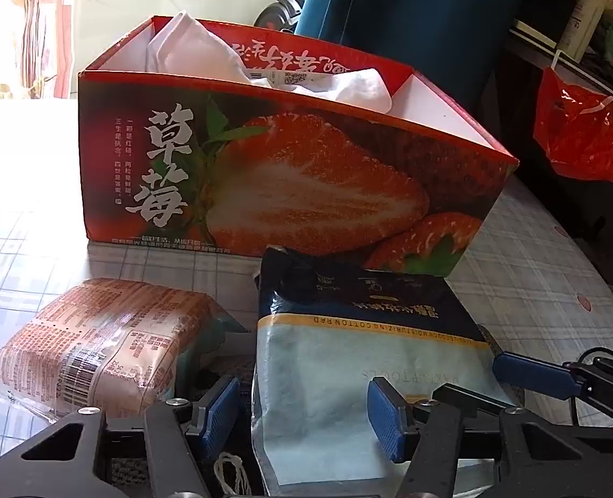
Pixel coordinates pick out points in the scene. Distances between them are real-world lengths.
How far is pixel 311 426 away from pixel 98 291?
0.415ft

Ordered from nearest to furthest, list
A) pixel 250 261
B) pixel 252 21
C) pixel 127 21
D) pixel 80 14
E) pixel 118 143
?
pixel 118 143 < pixel 250 261 < pixel 80 14 < pixel 127 21 < pixel 252 21

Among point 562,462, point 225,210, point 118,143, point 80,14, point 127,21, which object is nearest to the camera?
point 562,462

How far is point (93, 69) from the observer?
0.685 feet

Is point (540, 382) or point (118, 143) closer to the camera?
point (540, 382)

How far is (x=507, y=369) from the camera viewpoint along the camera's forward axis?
0.694ft

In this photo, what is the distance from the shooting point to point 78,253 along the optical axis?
25.9 centimetres

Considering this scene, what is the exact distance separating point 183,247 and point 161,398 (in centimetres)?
16.2

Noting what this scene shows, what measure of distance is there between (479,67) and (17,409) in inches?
25.85

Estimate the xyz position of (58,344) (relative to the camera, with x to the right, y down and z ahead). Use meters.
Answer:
(-0.104, 0.038, 0.142)

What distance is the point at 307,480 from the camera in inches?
5.08

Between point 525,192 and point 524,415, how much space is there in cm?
62.9

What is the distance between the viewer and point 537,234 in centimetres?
49.2

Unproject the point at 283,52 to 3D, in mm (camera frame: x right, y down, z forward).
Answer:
(-24, -219, 406)

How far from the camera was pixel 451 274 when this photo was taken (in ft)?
1.179

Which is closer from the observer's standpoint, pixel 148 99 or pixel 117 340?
pixel 117 340

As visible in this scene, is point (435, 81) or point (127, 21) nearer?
point (435, 81)

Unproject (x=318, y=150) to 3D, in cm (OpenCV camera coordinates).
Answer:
(0.7, -6.2, 24.8)

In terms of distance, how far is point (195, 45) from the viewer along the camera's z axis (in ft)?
1.005

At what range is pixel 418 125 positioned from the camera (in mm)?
244

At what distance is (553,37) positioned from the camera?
518 millimetres

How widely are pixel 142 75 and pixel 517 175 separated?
70.1 centimetres

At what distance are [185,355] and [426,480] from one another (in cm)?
13.2
